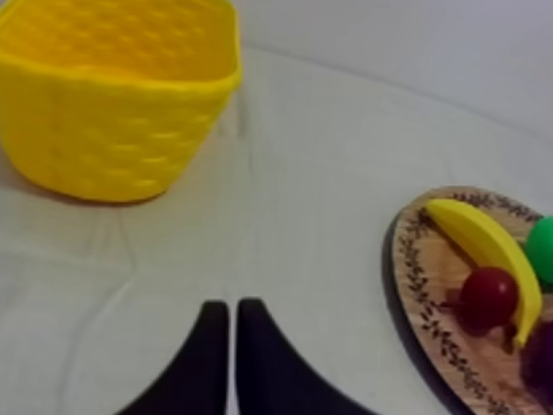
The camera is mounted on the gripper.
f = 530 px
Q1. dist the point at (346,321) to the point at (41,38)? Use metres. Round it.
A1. 0.37 m

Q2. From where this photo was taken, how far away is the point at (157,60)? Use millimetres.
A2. 520 mm

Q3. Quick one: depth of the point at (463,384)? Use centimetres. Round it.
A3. 34 cm

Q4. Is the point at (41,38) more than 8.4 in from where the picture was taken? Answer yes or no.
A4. Yes

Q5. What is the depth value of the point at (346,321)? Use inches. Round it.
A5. 15 in

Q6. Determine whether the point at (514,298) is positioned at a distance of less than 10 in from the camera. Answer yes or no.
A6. No

